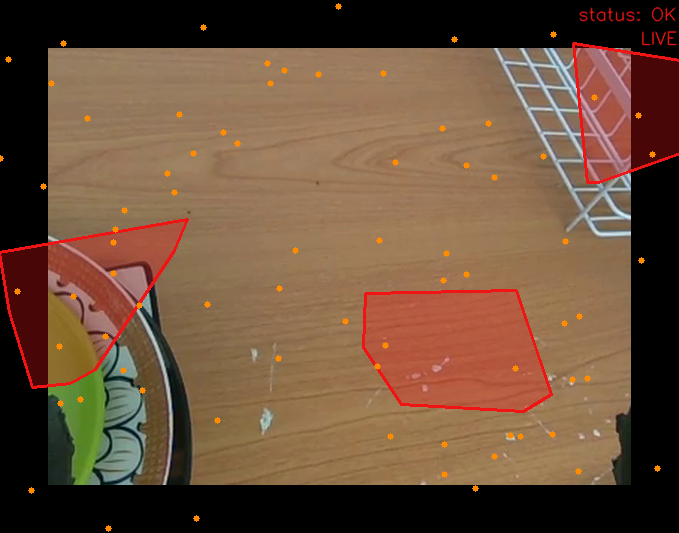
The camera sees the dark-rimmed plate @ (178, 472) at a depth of 0.258m.
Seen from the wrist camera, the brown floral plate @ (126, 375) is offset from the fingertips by 0.098m left.
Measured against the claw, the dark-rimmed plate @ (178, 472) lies left.
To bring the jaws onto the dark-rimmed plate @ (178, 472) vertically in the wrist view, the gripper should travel 0.139m down.
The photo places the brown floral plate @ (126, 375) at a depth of 0.268m.
